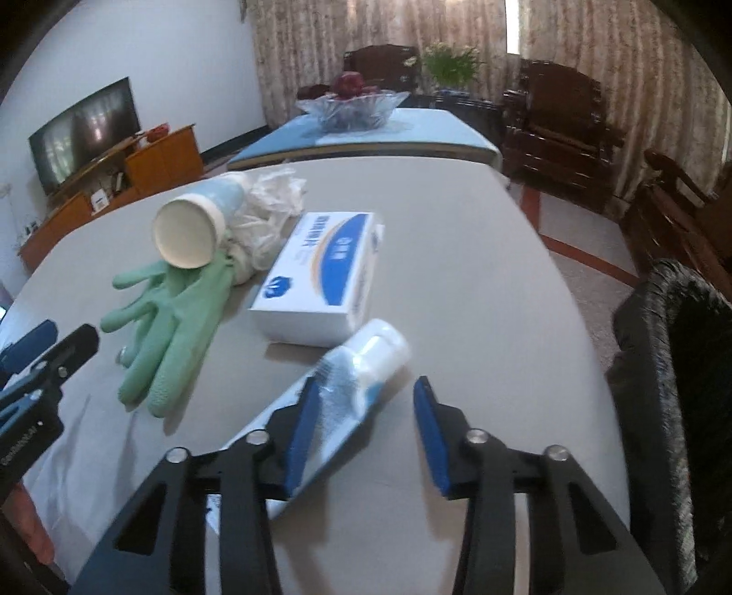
**Question:** So how far away from us is the spot at (395, 89) in this picture, in centimetres?
**Answer:** 174.5 cm

**Question:** Is the gloves at (169, 321) nearer than 7 cm to the camera or not? Reply YES or NO.
**Answer:** NO

**Question:** How far from the spot at (415, 336) is the spot at (543, 230), in centimetres?
**Answer:** 135.5 cm

**Question:** How much is the distance from the gloves at (169, 321) to the spot at (149, 229), in centimetres?
**Answer:** 30.4 cm

**Question:** The spot at (448, 271) further away than the squeezed white tube at (348, 394)? Reply YES or NO.
**Answer:** YES

**Question:** how far away is the spot at (168, 381) from the squeezed white tube at (348, 394)
In centimetres, please.
**Answer:** 10.5 cm

**Question:** which one is more distant the spot at (168, 381) or the spot at (543, 230)
**Answer:** The spot at (543, 230)

